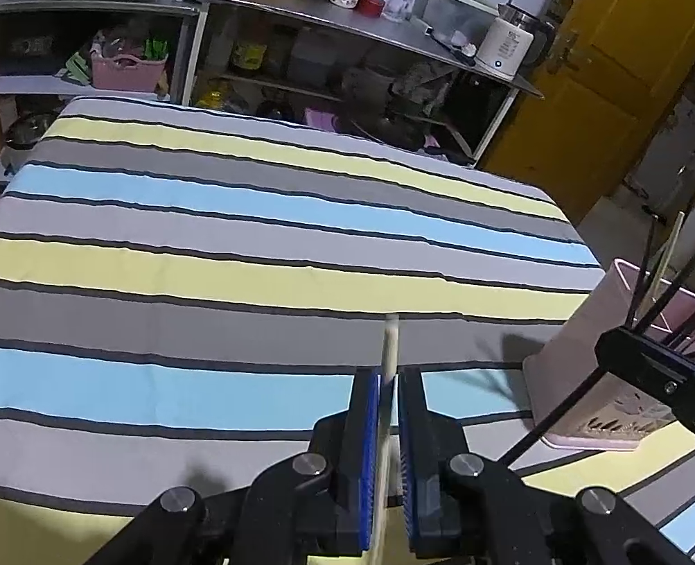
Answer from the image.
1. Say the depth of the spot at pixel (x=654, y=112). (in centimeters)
Looks like 150.2 centimeters.
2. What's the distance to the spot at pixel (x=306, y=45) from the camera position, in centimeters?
130.5 centimeters or so.
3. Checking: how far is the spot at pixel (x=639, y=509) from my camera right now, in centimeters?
It's about 28.9 centimeters away.
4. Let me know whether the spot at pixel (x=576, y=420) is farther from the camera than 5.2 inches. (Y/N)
Y
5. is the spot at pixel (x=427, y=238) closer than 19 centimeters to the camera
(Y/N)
N
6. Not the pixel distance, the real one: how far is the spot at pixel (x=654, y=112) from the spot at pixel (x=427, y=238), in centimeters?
Around 185.3 centimeters.
